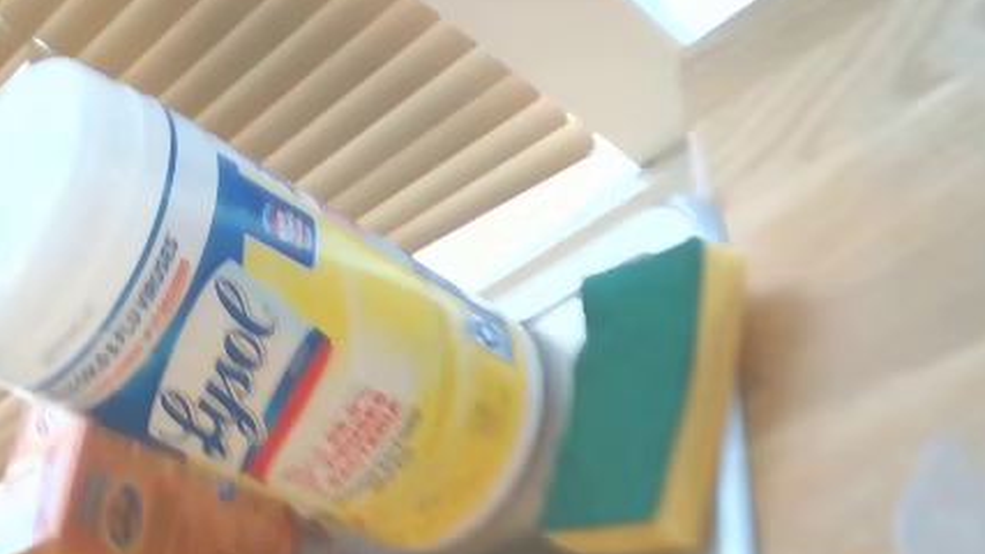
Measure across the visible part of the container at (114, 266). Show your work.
True span ≈ 9.9 cm
Opposite edges: (172, 449), (297, 189)
Span in pixels = √((297 - 172)² + (449 - 189)²) = 288 px
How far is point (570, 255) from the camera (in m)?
0.57
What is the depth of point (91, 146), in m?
0.43
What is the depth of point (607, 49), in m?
0.63
